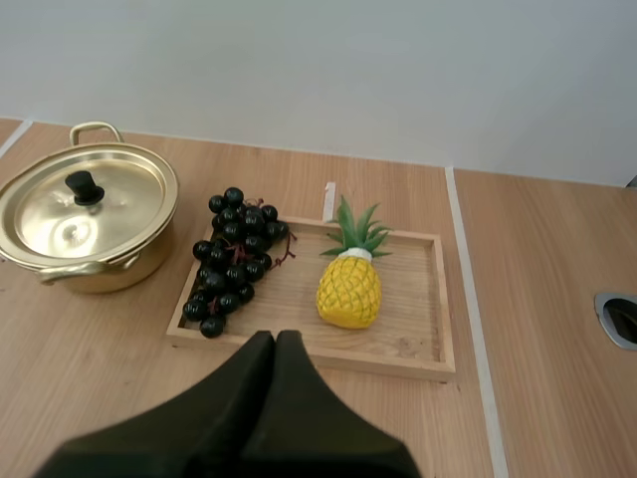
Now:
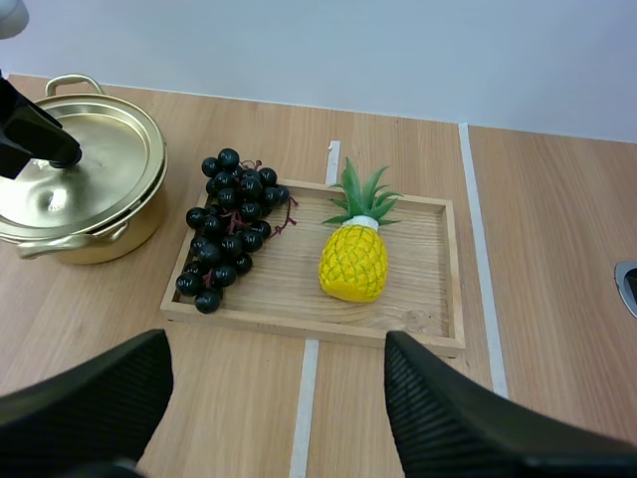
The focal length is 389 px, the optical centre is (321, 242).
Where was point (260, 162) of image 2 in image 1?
[262, 200]
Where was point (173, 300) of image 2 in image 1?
[179, 326]
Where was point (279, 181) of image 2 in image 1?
[279, 218]
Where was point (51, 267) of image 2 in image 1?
[63, 296]
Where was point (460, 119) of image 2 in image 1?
[446, 163]
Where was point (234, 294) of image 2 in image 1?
[236, 321]
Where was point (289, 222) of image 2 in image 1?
[288, 255]
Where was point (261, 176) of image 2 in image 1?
[263, 213]
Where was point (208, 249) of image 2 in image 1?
[213, 278]
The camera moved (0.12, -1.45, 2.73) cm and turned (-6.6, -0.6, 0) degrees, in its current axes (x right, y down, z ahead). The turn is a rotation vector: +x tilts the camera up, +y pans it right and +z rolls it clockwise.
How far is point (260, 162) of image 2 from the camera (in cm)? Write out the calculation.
Match in image 1: (262, 200)
Lens distortion: small
Corrected for the turn = (262, 200) rotated by (6.6, 0.6, 0) degrees = (265, 154)
Shift in y = 154 - 162 = -8 px, too small to triangulate
Estimated depth: about 44.5 cm
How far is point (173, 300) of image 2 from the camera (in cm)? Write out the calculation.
Match in image 1: (179, 326)
Lens distortion: small
Corrected for the turn = (179, 326) rotated by (6.6, 0.6, 0) degrees = (186, 280)
Shift in y = 280 - 300 = -20 px
Pixels from centre = 280 - 242 = 38 px
Depth = (focal length * move down - pixels from centre * move ahead) / shift = (389 * (-1.45) - 38 * 2.73) / (-20) = (-564.05 - 103.74) / (-20) = -667.79 / (-20) = 33.4 cm
